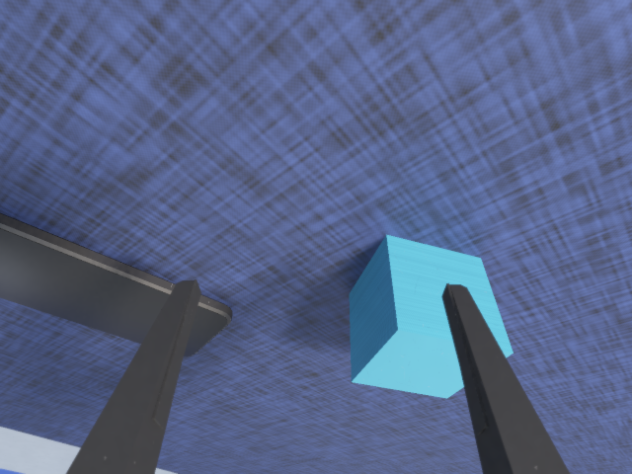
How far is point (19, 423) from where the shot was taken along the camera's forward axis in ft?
1.413

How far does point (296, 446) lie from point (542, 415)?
10.48 inches

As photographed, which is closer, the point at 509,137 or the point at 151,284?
the point at 509,137

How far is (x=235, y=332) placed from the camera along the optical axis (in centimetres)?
26.6

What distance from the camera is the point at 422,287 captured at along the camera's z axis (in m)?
0.173

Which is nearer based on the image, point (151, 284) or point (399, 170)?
point (399, 170)

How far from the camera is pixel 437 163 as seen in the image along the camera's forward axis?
159mm

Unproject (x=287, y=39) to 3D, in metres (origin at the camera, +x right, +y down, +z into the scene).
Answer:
(-0.009, -0.065, 0.127)

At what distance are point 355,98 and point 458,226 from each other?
0.276ft

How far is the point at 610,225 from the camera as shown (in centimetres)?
18.0

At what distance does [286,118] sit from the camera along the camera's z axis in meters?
0.147

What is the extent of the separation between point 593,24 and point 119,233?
0.214 meters

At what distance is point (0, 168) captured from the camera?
0.170m

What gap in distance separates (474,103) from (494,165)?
31 millimetres

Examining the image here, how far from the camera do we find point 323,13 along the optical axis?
0.121 meters

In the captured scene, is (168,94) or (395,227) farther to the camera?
(395,227)

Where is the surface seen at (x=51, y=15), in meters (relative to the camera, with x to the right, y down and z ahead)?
(-0.086, -0.072, 0.124)
